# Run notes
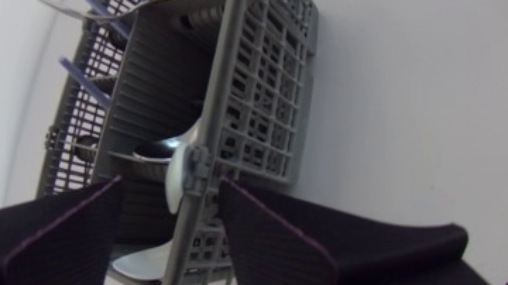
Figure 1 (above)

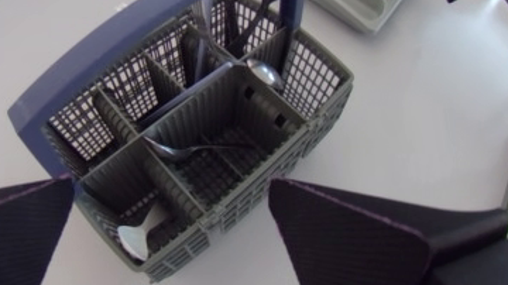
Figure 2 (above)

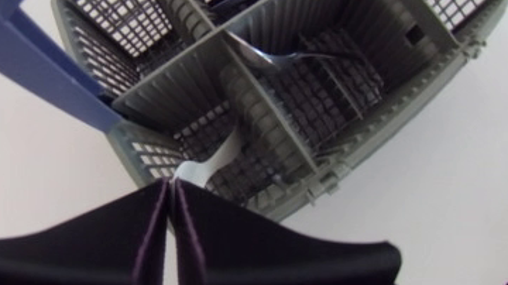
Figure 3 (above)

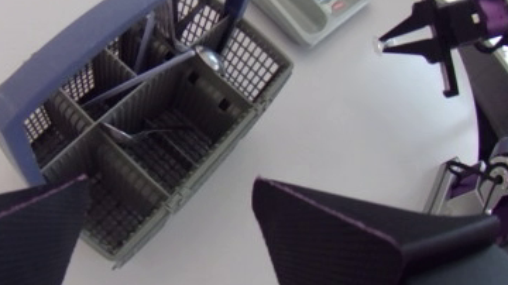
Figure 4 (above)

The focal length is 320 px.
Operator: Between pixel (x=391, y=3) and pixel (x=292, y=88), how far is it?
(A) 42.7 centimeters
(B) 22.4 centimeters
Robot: A
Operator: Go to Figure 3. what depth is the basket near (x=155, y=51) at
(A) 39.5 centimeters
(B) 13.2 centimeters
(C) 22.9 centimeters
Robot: C
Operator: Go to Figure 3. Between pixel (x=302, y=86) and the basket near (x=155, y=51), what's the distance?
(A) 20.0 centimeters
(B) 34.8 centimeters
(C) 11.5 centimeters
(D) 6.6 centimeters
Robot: C
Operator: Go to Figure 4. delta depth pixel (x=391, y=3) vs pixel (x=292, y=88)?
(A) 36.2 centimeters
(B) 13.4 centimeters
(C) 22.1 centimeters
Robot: C
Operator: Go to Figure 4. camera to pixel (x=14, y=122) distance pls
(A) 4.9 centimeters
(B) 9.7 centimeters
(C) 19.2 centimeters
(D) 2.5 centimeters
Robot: B
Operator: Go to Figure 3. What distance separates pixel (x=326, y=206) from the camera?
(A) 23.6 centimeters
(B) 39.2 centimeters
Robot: A
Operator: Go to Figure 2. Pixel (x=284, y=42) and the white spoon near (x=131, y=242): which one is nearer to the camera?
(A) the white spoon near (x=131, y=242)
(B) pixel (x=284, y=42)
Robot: A
